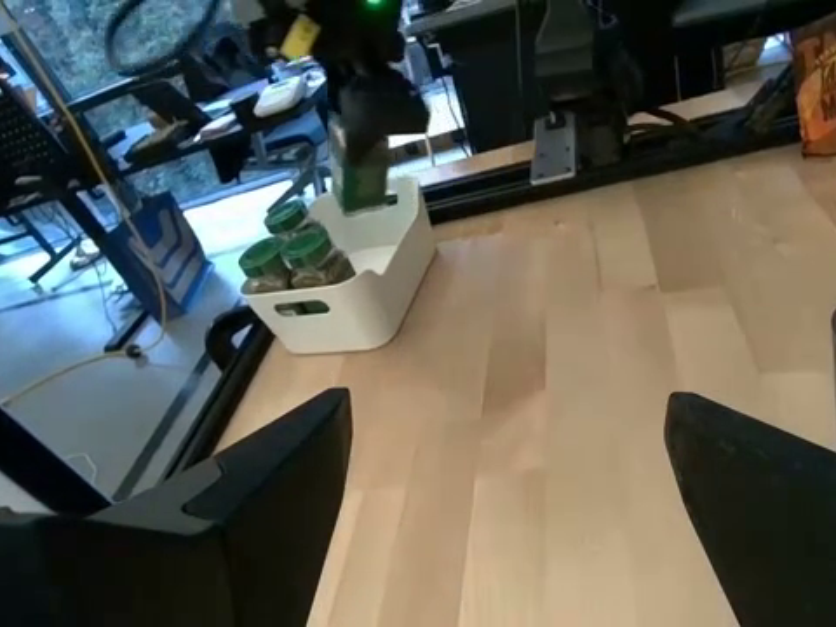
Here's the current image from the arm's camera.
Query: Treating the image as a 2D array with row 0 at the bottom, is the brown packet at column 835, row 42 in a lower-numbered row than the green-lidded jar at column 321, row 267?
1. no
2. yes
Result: 1
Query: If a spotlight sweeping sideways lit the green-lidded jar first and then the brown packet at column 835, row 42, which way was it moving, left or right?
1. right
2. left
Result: 1
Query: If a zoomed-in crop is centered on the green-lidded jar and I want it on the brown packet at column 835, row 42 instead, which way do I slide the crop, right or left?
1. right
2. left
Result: 1
